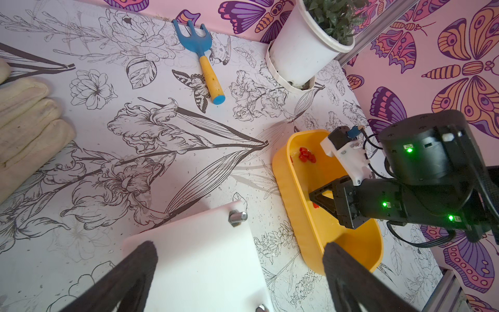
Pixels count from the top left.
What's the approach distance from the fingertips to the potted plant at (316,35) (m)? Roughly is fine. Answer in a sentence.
The potted plant at (316,35) lies ahead of the gripper tips, along the gripper axis, by 0.35 meters.
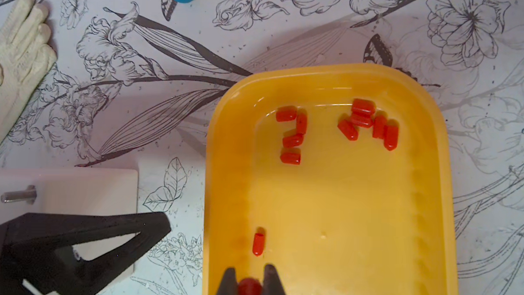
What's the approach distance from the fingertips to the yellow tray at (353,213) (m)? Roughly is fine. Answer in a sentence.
The yellow tray at (353,213) lies ahead of the gripper tips, along the gripper axis, by 0.13 meters.
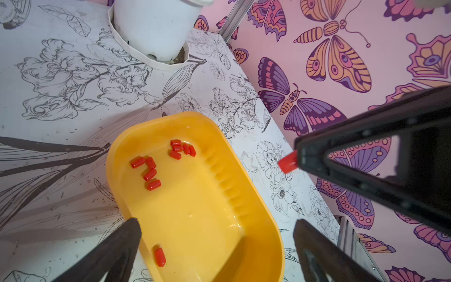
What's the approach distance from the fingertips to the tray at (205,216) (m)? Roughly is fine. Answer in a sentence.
The tray at (205,216) lies ahead of the gripper tips, along the gripper axis, by 0.11 meters.
